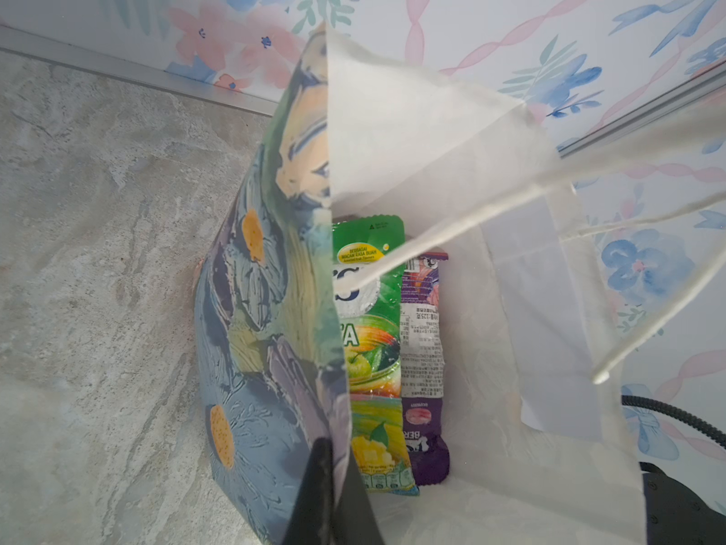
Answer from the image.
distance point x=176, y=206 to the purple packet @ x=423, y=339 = 26.8 centimetres
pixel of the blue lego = no blue lego in this image
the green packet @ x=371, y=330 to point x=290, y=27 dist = 33.9 centimetres
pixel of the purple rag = purple rag not visible
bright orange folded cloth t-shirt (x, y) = not in view
